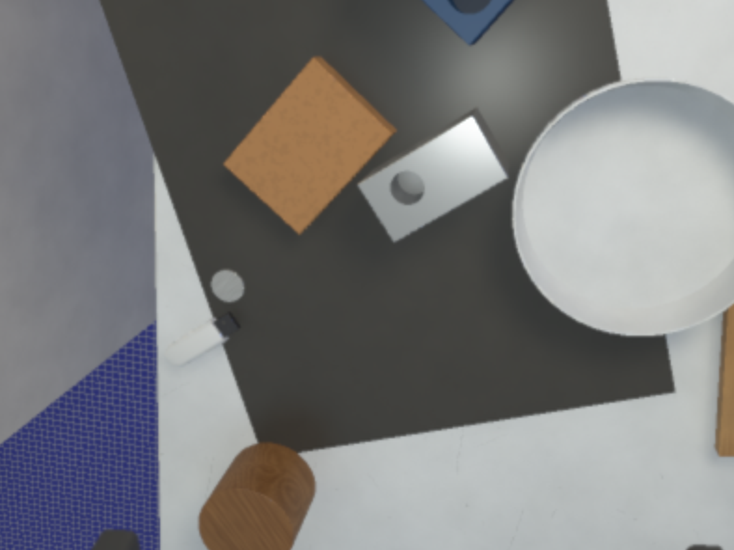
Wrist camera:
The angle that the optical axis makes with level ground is 68 degrees.
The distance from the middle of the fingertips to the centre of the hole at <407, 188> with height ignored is 1.6 in.
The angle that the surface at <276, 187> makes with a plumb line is 90 degrees.
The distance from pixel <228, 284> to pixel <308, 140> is 4.3 in.
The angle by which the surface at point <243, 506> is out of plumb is 90 degrees.
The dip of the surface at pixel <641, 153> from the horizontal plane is 0 degrees.
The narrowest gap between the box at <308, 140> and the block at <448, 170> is 0.2 in.
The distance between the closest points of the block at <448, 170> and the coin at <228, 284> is 4.2 in.
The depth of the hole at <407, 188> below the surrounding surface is 1.0 in.
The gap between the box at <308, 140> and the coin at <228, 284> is 2.1 in.
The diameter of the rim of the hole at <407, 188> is 0.7 in.
